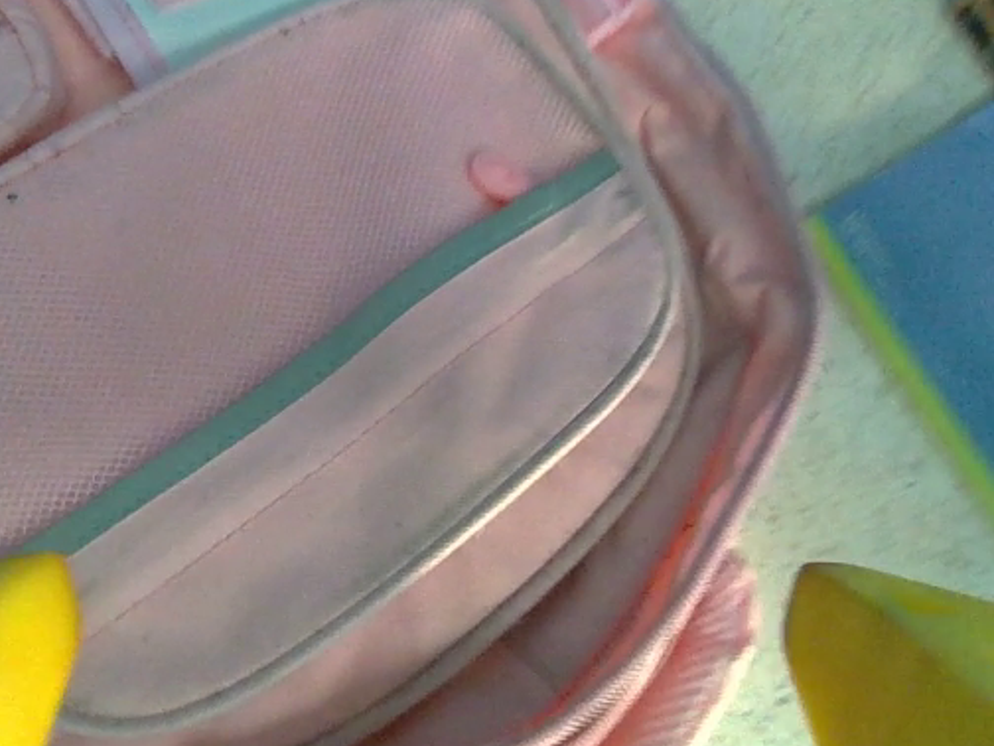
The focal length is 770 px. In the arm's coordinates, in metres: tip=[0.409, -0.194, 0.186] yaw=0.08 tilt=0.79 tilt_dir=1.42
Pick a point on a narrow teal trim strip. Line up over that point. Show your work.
Narrow teal trim strip: at (533, 208)
Where the gripper would land: (338, 574)
Offset right in the picture ~ 0.051 m
Offset up in the picture ~ 0.100 m
Picture right, in the arm's axes = (cos(yaw), sin(yaw)) = (cos(0.08), sin(0.08)) = (0.997, 0.080)
Picture up, in the arm's axes = (-sin(yaw), cos(yaw)) = (-0.080, 0.997)
Move = offset right * picture right + offset up * picture up = 0.051 * (0.997, 0.080) + 0.100 * (-0.080, 0.997) = (0.043, 0.104) m
Target = tip + move = (0.409, -0.194) + (0.043, 0.104) = (0.452, -0.090) m
Distance to move = sqrt(0.043**2 + 0.104**2) = 0.113 m
Already lined up (within 0.02 m)? 0.113 >= 0.02, so no
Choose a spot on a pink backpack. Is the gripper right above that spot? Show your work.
Pink backpack: at (292, 243)
Where the gripper would land: (338, 574)
Offset right in the picture ~ -0.016 m
Offset up in the picture ~ 0.084 m
Picture right, in the arm's axes = (cos(yaw), sin(yaw)) = (cos(0.08), sin(0.08)) = (0.997, 0.080)
Picture up, in the arm's axes = (-sin(yaw), cos(yaw)) = (-0.080, 0.997)
Move = offset right * picture right + offset up * picture up = -0.016 * (0.997, 0.080) + 0.084 * (-0.080, 0.997) = (-0.023, 0.082) m
Target = tip + move = (0.409, -0.194) + (-0.023, 0.082) = (0.386, -0.112) m
Distance to move = sqrt((-0.023)**2 + 0.082**2) = 0.085 m
Lined up (within 0.02 m)? 0.085 >= 0.02, so no
